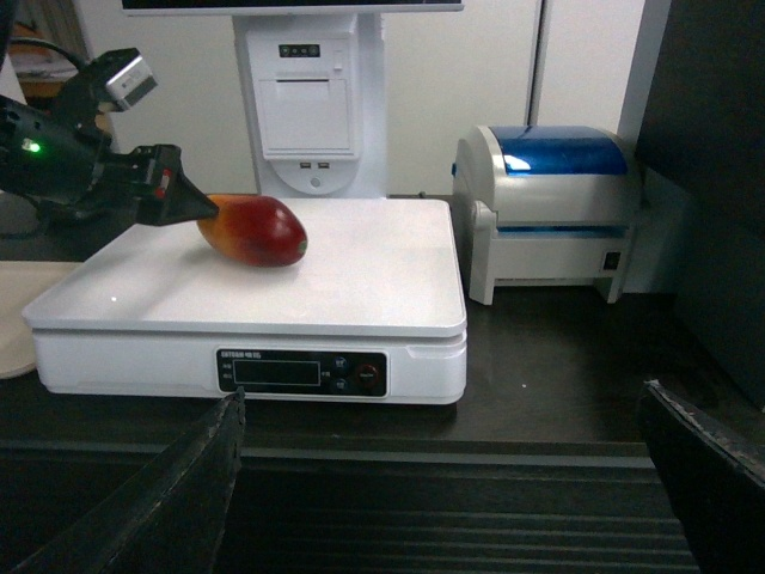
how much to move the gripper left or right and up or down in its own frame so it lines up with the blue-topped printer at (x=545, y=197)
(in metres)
right by 0.137, then down by 0.084
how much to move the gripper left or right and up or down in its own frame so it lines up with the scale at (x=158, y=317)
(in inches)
left by 7.6, then down by 5.0
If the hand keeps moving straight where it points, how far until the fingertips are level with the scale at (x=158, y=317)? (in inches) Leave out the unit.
9.2
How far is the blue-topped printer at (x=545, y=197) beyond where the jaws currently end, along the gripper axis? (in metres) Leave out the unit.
0.396
